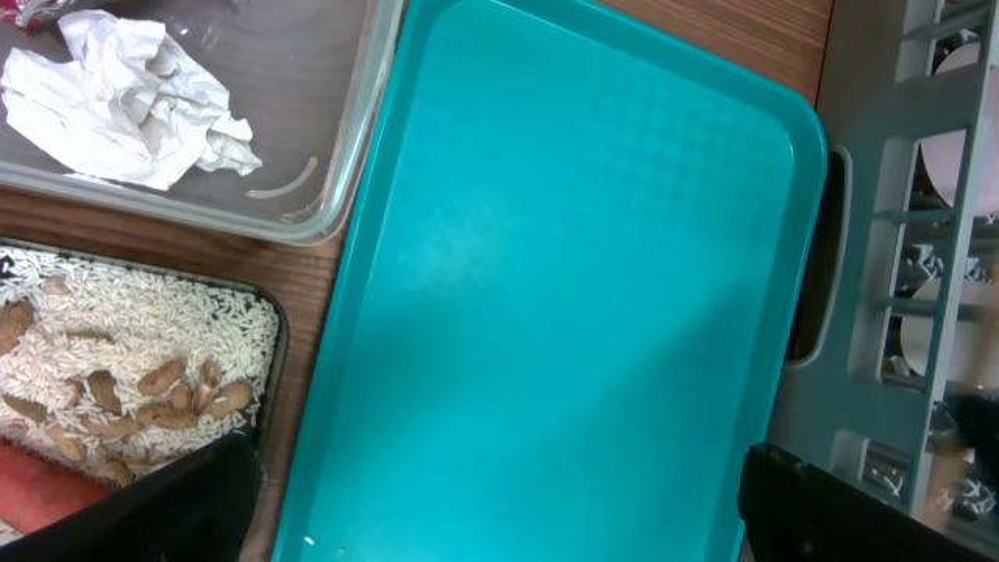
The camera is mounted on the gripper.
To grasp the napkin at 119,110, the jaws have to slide left.
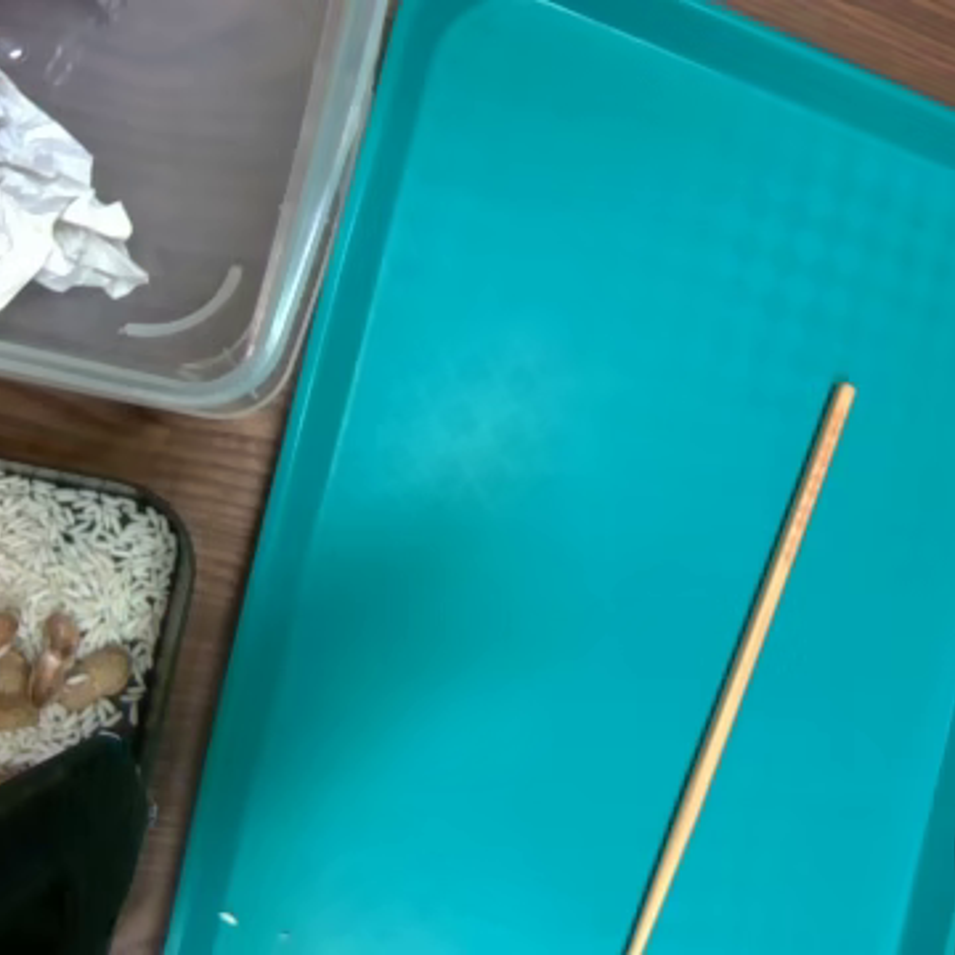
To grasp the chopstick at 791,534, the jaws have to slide right.
